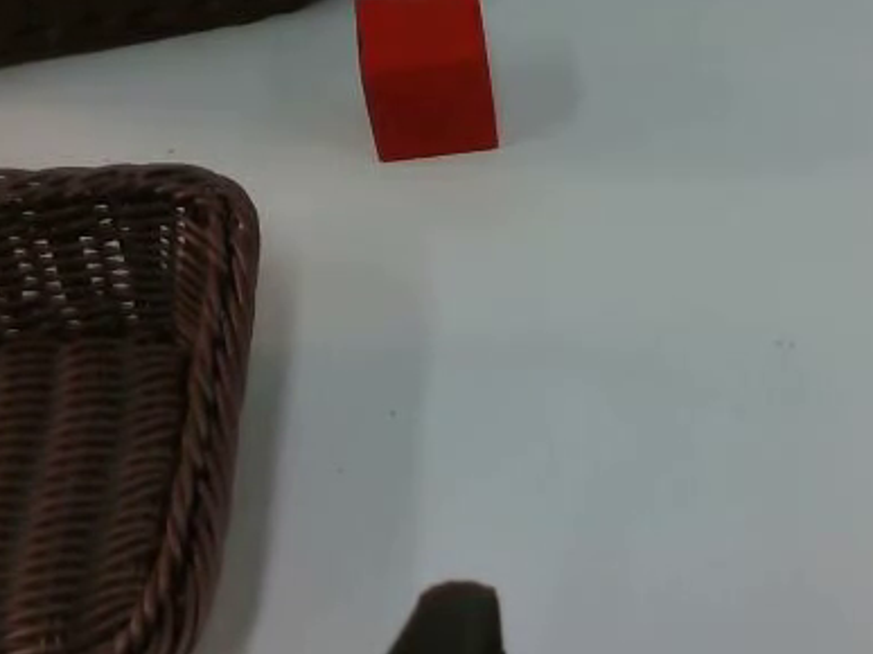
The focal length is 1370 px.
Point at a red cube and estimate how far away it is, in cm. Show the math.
Pixel: (427, 68)
Edge pixels: (362, 79), (488, 63)
Apparent size = sqrt((488 - 362)^2 + (79 - 63)^2) = 127 px
True size ≈ 4.8 cm
Depth = focal length * true size / apparent size = 1370 * 4.8 / 127 = 51.8 cm
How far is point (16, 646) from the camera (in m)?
0.41
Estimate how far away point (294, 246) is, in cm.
53.0
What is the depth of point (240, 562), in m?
0.44
